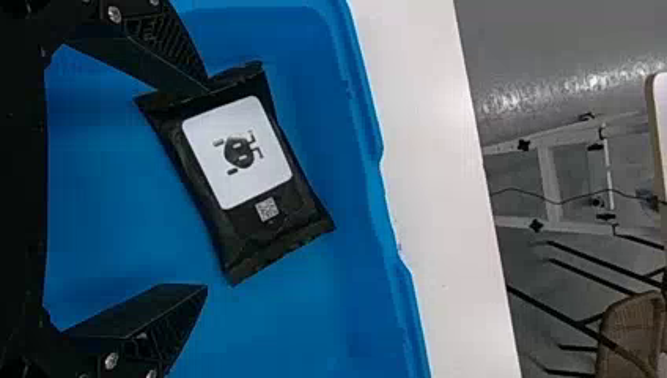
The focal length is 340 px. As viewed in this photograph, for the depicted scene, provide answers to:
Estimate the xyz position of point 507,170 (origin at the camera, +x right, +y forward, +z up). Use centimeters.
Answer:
(80.0, 156.4, 7.8)

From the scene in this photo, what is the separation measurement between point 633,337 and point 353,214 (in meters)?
1.562

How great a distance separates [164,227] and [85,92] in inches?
3.90

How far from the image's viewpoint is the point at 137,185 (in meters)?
0.228

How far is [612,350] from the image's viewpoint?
3.414ft

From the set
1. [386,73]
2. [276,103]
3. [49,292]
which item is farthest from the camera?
[386,73]

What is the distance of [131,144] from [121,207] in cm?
4.2

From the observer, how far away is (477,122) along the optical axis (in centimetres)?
152.2

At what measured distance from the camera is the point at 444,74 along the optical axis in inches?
14.33

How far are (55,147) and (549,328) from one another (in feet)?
6.800

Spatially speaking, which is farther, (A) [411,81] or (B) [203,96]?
(A) [411,81]

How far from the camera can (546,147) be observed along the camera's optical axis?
1.060 m

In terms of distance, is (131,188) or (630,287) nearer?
(131,188)

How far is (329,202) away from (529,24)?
188.1 centimetres

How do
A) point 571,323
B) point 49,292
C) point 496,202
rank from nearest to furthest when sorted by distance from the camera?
point 49,292
point 571,323
point 496,202

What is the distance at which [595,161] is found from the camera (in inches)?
73.21

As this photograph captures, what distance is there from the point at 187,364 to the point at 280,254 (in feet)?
0.333

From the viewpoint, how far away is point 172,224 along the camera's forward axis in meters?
0.237

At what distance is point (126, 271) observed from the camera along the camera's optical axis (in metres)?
0.224

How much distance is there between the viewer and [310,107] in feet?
0.876

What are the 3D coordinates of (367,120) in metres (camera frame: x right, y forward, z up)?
(0.023, 0.232, 0.046)

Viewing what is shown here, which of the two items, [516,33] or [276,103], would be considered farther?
[516,33]

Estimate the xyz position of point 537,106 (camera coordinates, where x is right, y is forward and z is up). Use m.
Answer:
(1.027, 1.706, 0.411)
